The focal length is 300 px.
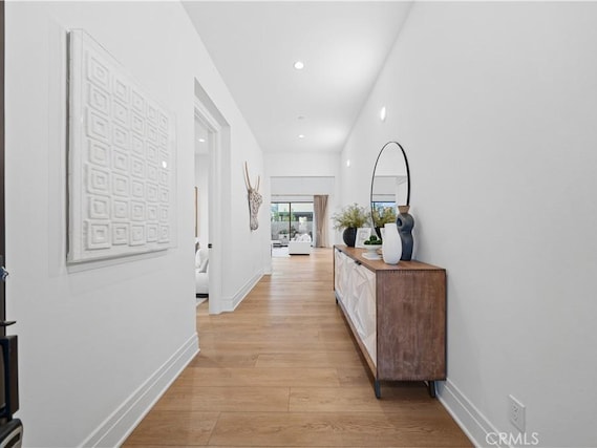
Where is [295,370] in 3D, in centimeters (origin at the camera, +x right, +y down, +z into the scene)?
(-2, 105, 214)

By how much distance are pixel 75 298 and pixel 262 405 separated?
45.5 inches

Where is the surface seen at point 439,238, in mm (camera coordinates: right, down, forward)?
(887, 92, 1869)

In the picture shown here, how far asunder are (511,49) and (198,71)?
2291 mm

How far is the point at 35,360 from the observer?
1.01 metres

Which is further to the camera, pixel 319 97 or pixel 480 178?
pixel 319 97

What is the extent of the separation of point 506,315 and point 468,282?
0.28m

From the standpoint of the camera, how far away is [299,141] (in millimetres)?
5844

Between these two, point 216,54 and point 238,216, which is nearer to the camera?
point 216,54

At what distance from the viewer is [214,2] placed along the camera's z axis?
2.20 meters

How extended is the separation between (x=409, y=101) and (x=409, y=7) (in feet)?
2.25

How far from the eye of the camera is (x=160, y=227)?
178cm

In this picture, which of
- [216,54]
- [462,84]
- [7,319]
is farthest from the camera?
[216,54]

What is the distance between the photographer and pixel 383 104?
3.10 meters

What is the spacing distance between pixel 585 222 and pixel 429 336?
105cm

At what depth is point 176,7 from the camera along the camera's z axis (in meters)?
2.13

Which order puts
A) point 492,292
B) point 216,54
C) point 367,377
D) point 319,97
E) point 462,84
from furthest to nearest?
1. point 319,97
2. point 216,54
3. point 367,377
4. point 462,84
5. point 492,292

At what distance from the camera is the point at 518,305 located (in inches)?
46.6

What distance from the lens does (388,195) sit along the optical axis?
2.85 m

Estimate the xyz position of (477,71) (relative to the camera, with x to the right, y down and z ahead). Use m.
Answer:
(0.87, -0.74, 1.44)

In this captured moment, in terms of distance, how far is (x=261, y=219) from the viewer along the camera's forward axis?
241 inches

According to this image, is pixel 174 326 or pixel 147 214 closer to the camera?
pixel 147 214

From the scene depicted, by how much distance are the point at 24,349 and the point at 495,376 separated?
1.82 m
